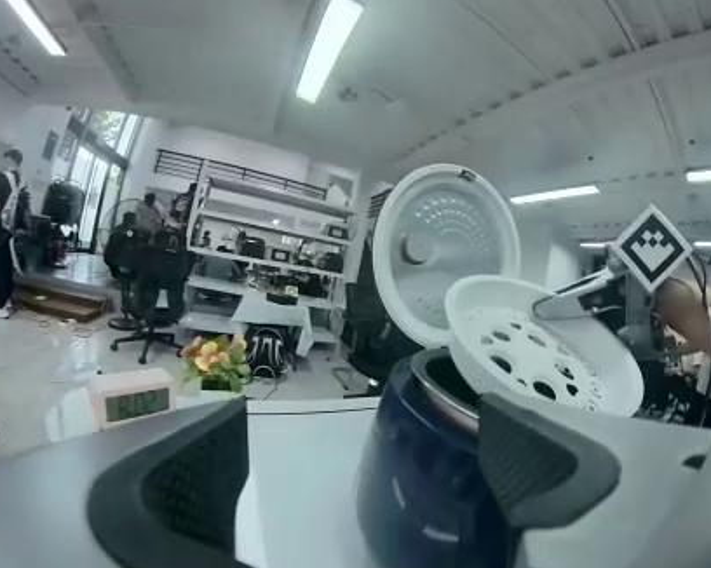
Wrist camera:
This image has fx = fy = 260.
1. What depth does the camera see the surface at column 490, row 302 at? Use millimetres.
Approximately 305 millimetres
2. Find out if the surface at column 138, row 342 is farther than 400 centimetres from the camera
No
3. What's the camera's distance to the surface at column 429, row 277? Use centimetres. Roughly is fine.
Approximately 35 centimetres
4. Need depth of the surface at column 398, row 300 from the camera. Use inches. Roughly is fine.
Approximately 13 inches
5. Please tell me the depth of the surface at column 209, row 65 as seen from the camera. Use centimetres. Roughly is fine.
Approximately 195 centimetres
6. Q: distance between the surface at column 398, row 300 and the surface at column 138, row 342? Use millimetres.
Approximately 2927 millimetres
